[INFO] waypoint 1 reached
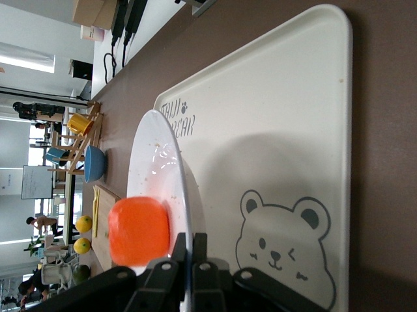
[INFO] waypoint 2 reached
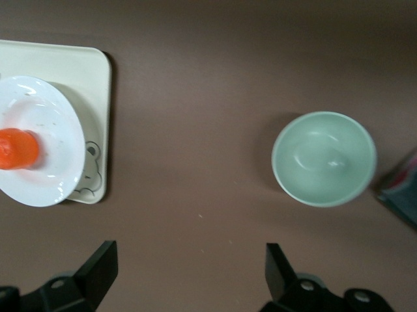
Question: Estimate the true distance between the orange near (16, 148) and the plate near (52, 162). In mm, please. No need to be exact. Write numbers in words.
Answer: Sixty-two millimetres

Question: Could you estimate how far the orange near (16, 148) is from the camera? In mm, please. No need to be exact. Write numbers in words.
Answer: Four hundred nineteen millimetres

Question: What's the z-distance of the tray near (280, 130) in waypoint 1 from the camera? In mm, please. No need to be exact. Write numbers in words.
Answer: Two hundred thirty-seven millimetres

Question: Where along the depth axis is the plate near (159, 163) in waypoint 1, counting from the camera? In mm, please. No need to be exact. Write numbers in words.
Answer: Two hundred forty-five millimetres

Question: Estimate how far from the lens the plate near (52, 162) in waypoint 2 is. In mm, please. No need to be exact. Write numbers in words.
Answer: Four hundred sixty-seven millimetres

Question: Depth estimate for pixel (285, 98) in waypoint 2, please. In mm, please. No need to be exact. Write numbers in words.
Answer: Three hundred sixty-three millimetres

